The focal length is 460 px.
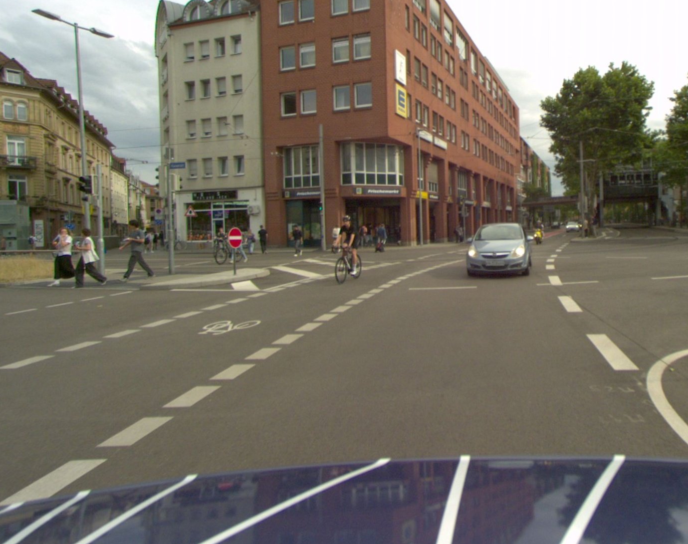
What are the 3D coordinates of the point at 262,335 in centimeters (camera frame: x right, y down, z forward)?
(-113, 97, 794)

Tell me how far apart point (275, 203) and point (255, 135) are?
16.7 feet

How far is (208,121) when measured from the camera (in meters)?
37.3

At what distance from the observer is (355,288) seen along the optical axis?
11998 mm

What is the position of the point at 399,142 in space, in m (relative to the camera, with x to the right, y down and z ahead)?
(4.05, -8.97, 31.30)

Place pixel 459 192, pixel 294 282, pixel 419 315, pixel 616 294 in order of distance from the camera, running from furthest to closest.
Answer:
pixel 459 192 → pixel 294 282 → pixel 616 294 → pixel 419 315

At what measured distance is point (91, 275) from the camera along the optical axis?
15053 mm

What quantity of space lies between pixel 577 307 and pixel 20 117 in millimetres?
56040

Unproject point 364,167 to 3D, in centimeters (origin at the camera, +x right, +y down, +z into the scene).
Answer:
(173, -726, 3198)

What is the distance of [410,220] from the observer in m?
33.4

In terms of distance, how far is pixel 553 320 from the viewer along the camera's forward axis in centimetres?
739

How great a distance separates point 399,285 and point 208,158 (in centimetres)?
2896

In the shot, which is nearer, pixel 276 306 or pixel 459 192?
pixel 276 306

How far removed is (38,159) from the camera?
50806 mm

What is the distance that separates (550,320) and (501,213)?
60307 mm

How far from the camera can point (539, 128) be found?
129 ft

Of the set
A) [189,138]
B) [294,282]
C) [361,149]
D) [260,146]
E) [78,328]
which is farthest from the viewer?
[189,138]

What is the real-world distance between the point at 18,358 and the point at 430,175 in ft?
109

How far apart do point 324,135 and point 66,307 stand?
22034 millimetres

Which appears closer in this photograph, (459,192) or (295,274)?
(295,274)

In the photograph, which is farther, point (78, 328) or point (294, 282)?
point (294, 282)

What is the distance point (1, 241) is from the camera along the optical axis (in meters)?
48.3

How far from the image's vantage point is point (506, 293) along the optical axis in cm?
1052
